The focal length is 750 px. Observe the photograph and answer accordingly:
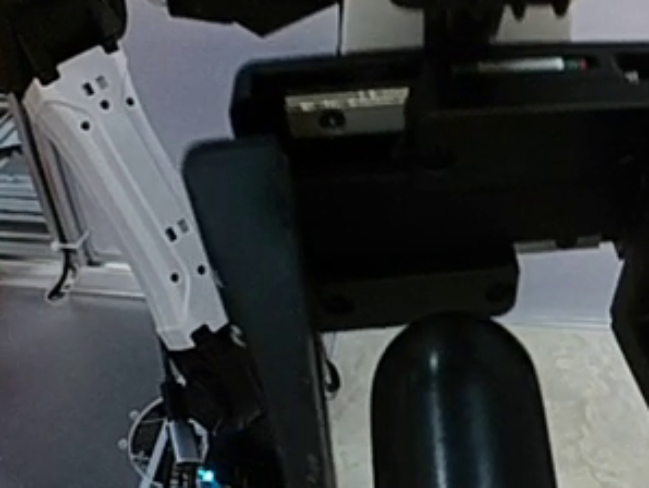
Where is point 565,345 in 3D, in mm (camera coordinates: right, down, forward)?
(214, 92, 636)

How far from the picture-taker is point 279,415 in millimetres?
123

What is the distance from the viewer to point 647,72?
6.05 inches

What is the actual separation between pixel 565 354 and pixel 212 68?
39.5 centimetres

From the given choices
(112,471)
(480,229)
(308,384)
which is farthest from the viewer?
(112,471)

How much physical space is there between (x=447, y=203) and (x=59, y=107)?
33.2 centimetres

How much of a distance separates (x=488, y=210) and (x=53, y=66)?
34.4 centimetres

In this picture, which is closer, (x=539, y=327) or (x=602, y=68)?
(x=602, y=68)

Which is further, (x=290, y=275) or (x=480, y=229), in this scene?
(x=480, y=229)

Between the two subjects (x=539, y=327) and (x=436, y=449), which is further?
(x=539, y=327)

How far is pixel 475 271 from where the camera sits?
17.4 cm

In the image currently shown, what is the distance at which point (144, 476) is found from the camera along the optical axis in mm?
564

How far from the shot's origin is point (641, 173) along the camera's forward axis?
147 millimetres

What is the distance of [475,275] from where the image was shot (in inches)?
6.87

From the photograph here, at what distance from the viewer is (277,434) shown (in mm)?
123

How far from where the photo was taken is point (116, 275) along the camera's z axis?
0.76 meters

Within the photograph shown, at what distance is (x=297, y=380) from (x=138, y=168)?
35.2cm

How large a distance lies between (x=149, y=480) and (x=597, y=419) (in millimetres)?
366

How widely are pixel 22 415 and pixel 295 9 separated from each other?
0.51 m

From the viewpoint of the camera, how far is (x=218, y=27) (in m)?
0.59

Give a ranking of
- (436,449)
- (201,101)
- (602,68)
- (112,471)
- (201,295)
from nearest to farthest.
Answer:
(436,449) → (602,68) → (201,295) → (112,471) → (201,101)

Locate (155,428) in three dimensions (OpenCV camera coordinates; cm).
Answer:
(-14.4, 15.1, 60.1)

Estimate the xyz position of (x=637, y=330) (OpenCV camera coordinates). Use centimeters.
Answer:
(7.1, 2.0, 15.9)
